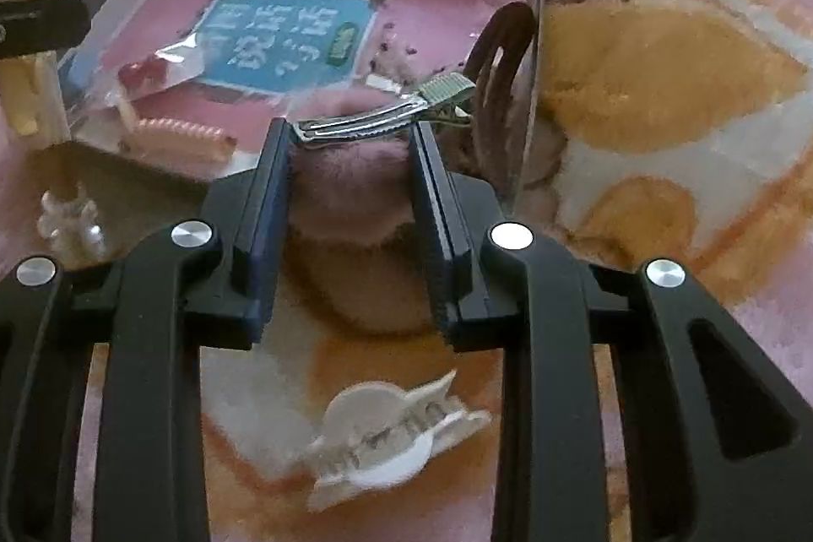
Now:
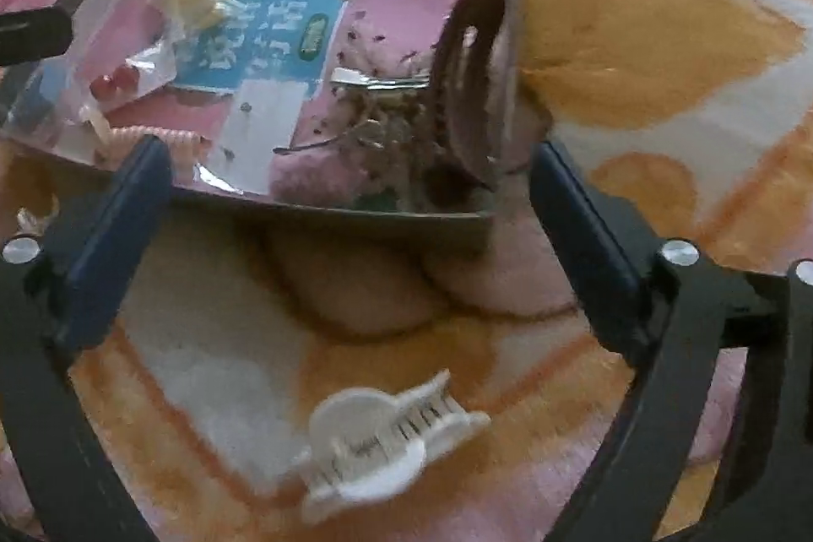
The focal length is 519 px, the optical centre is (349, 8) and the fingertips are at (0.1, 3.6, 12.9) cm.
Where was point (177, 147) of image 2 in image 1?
[202, 142]
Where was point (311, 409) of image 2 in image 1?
[327, 399]
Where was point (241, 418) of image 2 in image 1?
[252, 406]
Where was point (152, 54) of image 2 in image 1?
[181, 48]
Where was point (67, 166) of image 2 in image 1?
[91, 153]
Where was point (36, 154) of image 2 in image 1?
[63, 138]
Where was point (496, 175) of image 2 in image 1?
[514, 189]
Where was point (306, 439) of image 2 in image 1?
[317, 428]
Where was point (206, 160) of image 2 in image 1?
[231, 158]
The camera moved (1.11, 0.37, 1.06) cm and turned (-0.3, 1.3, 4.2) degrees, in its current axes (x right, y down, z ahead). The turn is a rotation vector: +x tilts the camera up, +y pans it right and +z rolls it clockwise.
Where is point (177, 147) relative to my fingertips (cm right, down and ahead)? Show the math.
Match in image 1: (202, 142)
Lens distortion: too large to triangulate
Depth by eye ~ 24.3 cm
Right of the camera ~ -8.6 cm
Down from the camera ~ 6.9 cm
Offset = (right, down, depth) - fingertips = (-8.6, 6.9, 24.3) - (0.1, 3.6, 12.9) = (-8.7, 3.3, 11.4) cm
Would the fingertips close on that exact spot? no
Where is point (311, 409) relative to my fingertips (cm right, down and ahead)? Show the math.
Match in image 1: (327, 399)
Lens distortion: too large to triangulate
Depth by eye ~ 15.3 cm
Right of the camera ~ -1.4 cm
Down from the camera ~ 15.2 cm
Offset = (right, down, depth) - fingertips = (-1.4, 15.2, 15.3) - (0.1, 3.6, 12.9) = (-1.5, 11.6, 2.4) cm
Would the fingertips close on that exact spot? no
